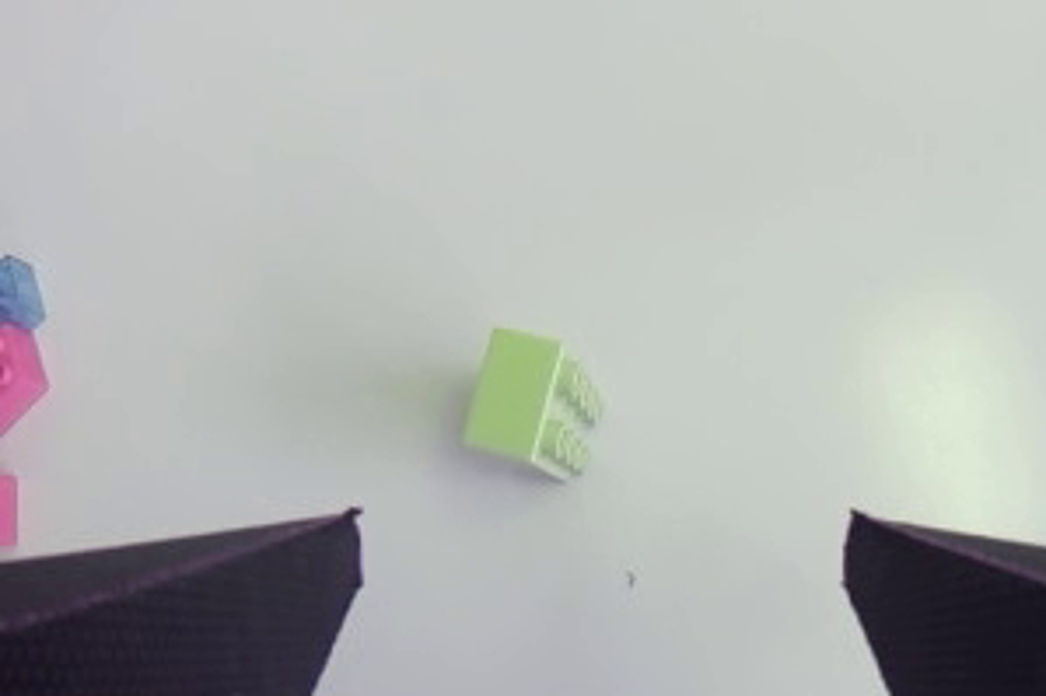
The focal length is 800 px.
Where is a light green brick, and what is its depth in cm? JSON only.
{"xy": [540, 403], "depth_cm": 19.3}
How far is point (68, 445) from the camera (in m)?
0.272
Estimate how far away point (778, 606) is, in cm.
23.3
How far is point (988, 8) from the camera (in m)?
0.282
